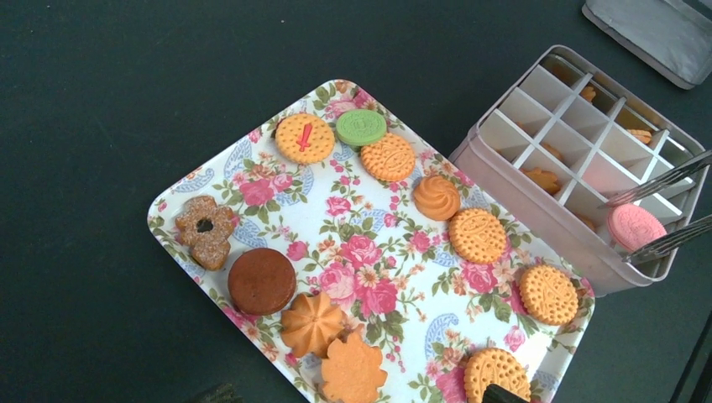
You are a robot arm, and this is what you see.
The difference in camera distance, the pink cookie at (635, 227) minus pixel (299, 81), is -6.4cm.
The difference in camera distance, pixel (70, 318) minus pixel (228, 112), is -8.9cm.
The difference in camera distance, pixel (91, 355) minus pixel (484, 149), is -7.0cm.
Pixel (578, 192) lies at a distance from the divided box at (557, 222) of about 3.7cm.
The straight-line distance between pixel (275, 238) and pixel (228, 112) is 12.3cm.
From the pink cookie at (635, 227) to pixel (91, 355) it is 38.9cm.
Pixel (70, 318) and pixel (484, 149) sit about 30.9cm from each other.
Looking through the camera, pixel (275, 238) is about 27.2cm away.
